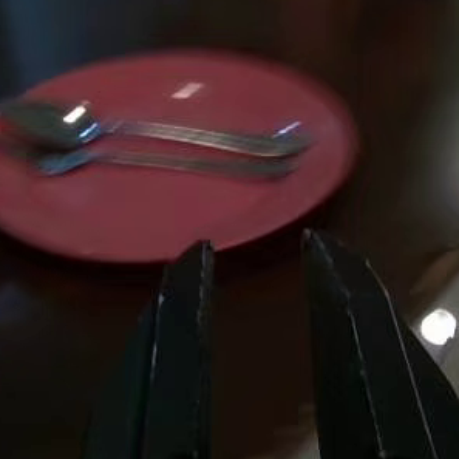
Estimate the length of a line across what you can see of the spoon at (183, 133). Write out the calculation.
Physical size ≈ 19.0 cm
Opposite edges: (10, 123), (309, 141)
Apparent size = √((309 − 10)² + (141 − 123)²) = 300 px
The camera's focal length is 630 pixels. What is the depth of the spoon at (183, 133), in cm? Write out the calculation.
Distance = focal length × physical size / apparent size = 630 × 19.0 / 300 = 39.9 cm
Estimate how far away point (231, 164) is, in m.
0.38
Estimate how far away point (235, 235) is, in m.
0.32
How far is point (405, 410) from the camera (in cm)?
7.1
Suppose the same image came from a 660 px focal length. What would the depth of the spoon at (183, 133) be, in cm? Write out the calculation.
Distance = focal length × physical size / apparent size = 660 × 19.0 / 300 = 41.8 cm
